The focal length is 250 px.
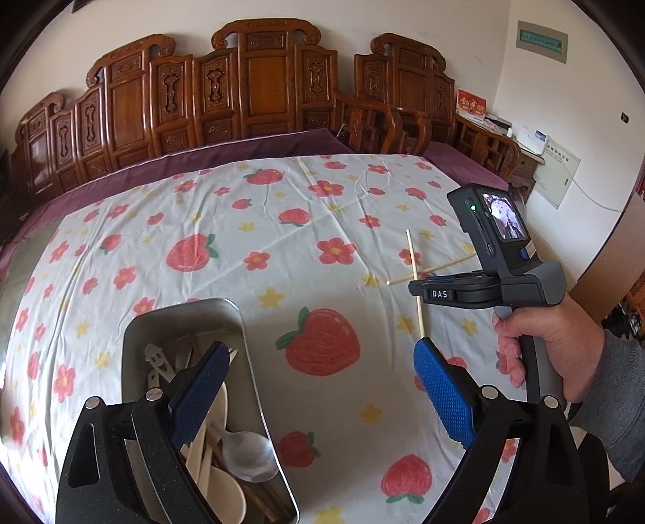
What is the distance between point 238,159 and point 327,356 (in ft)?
2.75

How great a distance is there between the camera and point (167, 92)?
0.75 meters

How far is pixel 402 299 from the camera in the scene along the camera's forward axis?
29.6 centimetres

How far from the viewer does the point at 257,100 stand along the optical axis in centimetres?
92.6

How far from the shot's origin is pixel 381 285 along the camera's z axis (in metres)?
0.31

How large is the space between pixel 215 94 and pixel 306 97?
17.42 inches

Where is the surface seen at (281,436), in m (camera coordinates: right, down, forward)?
(-0.035, 0.143, 0.182)

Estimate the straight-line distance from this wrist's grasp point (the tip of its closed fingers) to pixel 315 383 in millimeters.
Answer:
114

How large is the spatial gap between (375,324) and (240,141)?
1.04m

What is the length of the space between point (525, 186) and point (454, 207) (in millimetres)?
1755

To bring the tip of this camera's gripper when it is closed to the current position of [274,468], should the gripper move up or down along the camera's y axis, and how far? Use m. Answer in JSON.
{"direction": "down", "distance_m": 0.115}

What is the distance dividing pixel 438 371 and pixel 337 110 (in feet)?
4.10

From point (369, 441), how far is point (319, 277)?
0.655 feet

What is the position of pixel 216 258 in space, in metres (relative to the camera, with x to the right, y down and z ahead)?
(-0.146, -0.022, 0.320)

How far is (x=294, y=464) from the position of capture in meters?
0.17

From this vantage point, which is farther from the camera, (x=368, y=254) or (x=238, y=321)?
(x=368, y=254)

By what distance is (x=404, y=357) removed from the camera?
0.24 m

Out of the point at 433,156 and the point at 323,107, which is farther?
the point at 323,107

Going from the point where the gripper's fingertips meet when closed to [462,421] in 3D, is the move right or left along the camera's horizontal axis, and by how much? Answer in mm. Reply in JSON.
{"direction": "right", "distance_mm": 49}

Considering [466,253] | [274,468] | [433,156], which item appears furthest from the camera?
[433,156]

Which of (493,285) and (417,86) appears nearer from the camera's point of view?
(493,285)

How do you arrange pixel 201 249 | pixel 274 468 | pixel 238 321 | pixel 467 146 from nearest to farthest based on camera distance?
1. pixel 274 468
2. pixel 238 321
3. pixel 201 249
4. pixel 467 146

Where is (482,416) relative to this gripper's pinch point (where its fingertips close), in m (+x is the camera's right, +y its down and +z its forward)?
(0.054, 0.013, -0.070)

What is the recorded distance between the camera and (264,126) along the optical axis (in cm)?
101.0

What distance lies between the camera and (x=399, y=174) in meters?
0.56

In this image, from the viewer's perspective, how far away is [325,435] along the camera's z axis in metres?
0.19

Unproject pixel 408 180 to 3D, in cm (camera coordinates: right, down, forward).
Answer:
(20.7, -22.5, 53.7)
